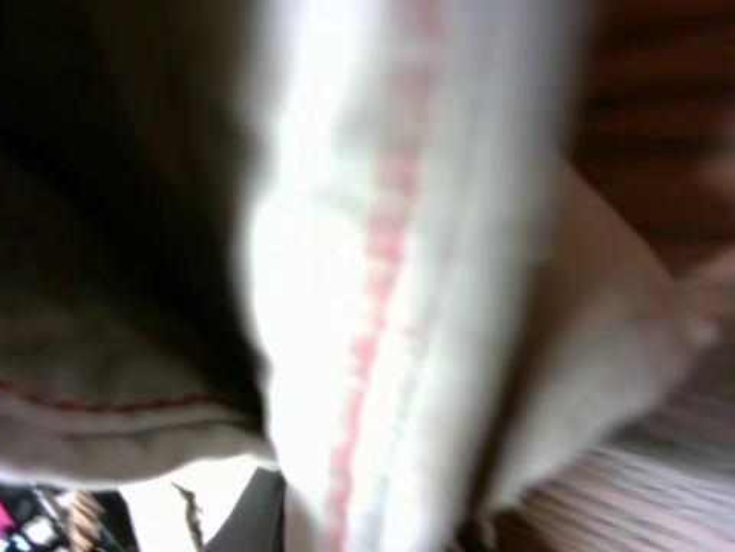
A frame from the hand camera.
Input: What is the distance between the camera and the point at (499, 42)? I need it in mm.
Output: About 63 millimeters
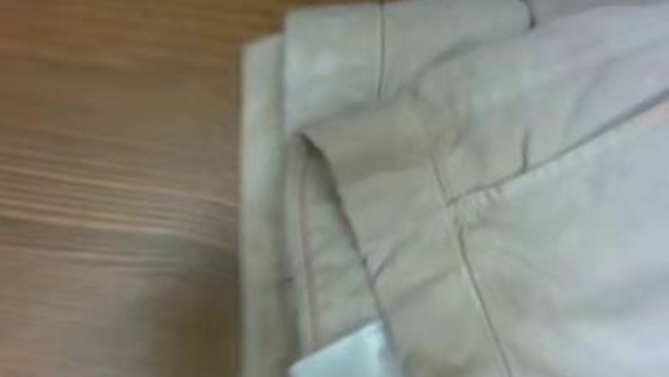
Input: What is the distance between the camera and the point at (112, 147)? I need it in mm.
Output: About 265 millimeters
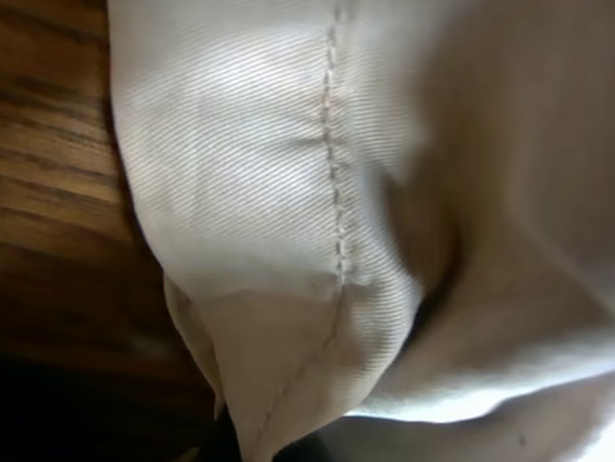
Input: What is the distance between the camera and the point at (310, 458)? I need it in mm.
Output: About 68 millimeters
